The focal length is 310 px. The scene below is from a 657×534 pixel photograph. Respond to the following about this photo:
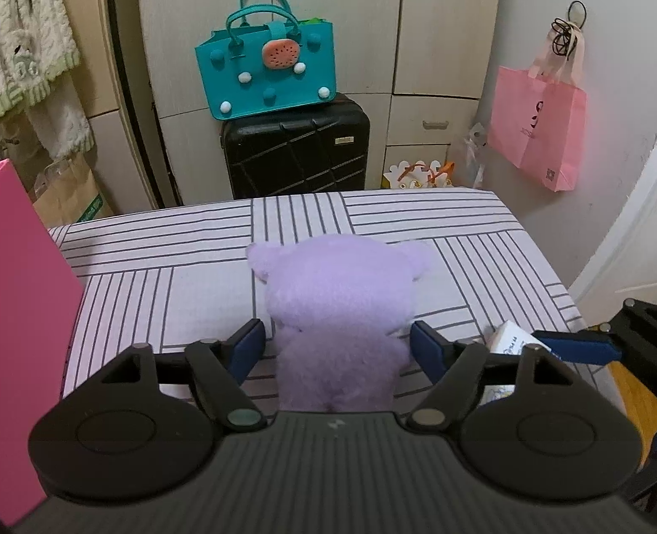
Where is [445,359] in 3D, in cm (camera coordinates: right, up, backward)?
(4.3, -3.5, -10.8)

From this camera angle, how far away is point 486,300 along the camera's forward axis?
183mm

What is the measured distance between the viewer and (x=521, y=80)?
59.5cm

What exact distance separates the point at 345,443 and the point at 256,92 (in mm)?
714

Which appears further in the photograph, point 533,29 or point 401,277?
point 533,29

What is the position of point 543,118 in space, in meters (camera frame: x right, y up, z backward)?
(0.528, 0.357, -0.571)

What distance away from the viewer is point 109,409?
0.170 feet

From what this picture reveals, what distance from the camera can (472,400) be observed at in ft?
0.234

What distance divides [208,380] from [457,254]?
18.4cm

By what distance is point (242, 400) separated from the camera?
6.8 cm

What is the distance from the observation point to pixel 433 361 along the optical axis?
0.382 feet

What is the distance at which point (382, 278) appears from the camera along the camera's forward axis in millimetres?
153

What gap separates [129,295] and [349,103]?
701 mm

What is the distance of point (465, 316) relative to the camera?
0.175 metres

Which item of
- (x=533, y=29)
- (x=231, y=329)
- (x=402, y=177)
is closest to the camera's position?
(x=231, y=329)

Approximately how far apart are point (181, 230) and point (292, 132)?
51.2 centimetres
